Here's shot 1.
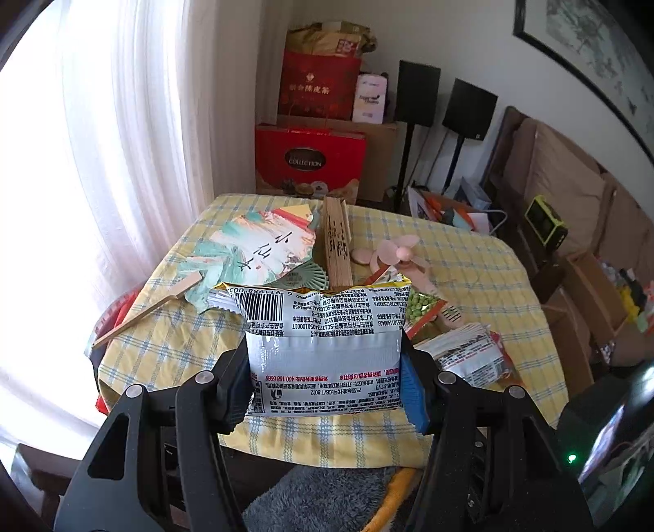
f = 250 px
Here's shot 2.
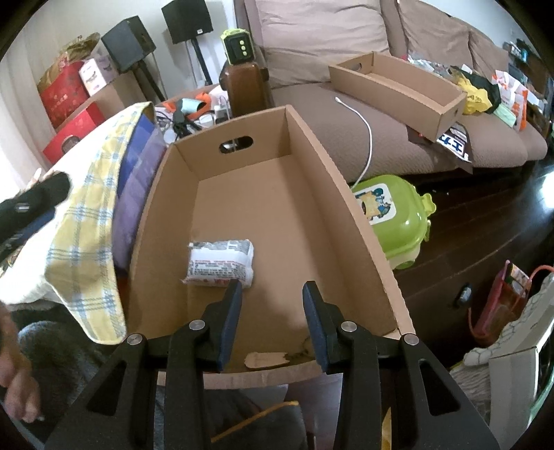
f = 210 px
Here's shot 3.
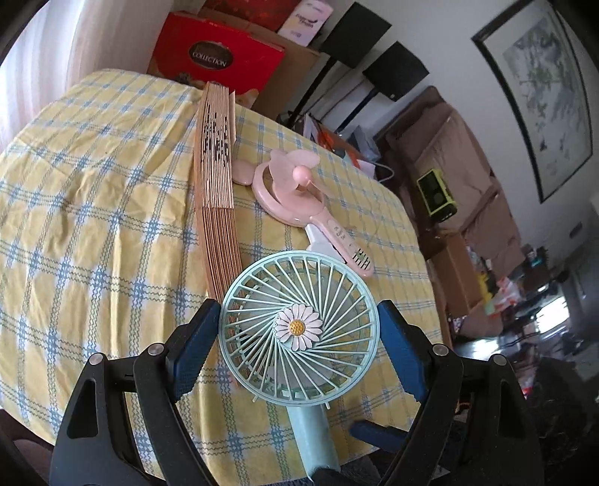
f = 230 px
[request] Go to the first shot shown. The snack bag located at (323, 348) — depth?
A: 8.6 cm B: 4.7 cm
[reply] A
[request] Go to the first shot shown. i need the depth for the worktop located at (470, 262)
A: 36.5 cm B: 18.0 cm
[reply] A
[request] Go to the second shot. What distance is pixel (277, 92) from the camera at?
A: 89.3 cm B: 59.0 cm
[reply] B
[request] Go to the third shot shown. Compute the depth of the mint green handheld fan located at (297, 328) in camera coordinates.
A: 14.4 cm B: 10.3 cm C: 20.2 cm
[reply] B
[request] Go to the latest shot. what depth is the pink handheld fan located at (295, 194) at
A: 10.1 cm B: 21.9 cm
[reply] B
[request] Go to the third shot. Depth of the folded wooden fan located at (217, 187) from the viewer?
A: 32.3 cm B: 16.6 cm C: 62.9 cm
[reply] B
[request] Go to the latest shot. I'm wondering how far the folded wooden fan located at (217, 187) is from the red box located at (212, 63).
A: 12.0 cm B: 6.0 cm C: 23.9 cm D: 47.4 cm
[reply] D
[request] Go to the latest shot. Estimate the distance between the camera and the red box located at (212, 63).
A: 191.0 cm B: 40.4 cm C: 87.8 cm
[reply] B
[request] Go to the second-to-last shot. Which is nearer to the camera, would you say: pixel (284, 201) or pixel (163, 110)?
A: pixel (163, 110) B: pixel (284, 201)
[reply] B
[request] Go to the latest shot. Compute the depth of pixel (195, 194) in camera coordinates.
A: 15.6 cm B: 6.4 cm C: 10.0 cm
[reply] A
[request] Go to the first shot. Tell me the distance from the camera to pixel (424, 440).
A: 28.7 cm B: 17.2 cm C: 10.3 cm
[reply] B
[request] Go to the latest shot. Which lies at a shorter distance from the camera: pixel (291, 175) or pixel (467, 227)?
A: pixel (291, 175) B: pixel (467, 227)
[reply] A
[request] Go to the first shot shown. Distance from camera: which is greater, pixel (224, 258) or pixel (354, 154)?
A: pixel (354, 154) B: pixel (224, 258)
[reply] A
